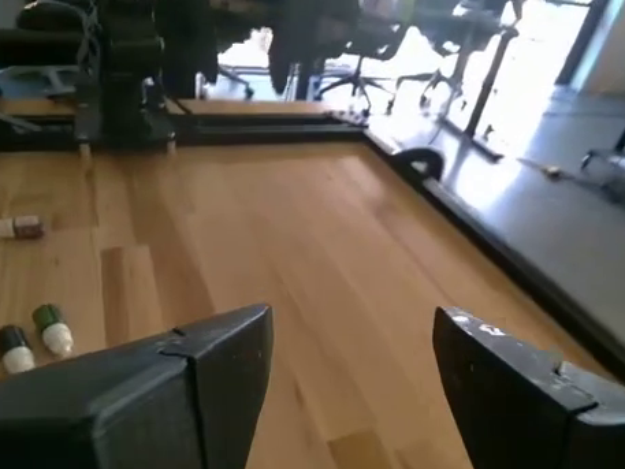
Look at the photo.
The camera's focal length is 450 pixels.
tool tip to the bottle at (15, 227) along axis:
0.301 m
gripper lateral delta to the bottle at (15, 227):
0.299 m left
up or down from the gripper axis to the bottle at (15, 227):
down
